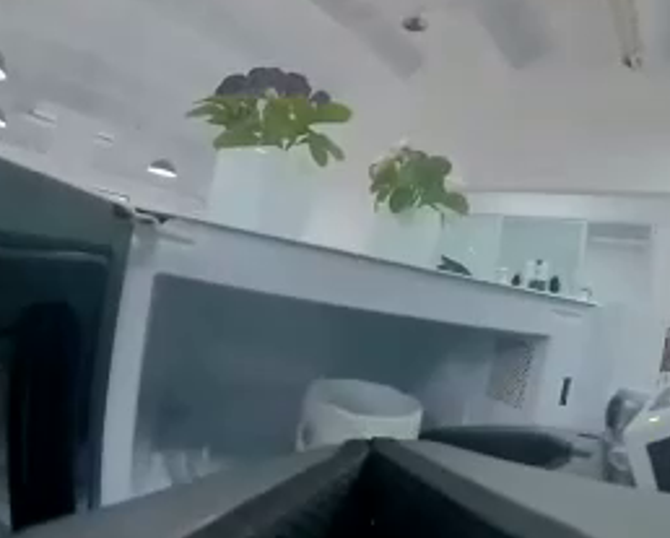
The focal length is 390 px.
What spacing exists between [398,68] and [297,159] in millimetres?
4495

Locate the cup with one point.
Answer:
[359,409]

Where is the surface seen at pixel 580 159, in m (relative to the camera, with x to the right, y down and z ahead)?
(2.269, -0.989, 3.140)

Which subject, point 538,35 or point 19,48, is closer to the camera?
point 538,35

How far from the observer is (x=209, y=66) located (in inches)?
170.85

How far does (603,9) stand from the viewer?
7.862ft

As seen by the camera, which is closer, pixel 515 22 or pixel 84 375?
pixel 84 375

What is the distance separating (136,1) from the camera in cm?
334.1

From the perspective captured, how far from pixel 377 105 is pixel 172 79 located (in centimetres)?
266.6

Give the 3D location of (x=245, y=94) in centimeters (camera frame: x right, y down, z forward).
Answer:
(-7.5, -14.1, 29.8)

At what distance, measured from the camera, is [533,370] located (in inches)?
11.44

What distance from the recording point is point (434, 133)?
4.177 meters

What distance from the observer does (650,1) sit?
201.8 cm

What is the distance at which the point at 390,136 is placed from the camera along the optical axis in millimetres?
4571

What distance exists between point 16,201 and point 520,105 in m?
4.293

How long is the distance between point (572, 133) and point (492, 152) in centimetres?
83.3

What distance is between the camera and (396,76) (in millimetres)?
4436

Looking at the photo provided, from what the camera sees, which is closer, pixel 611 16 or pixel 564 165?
pixel 611 16
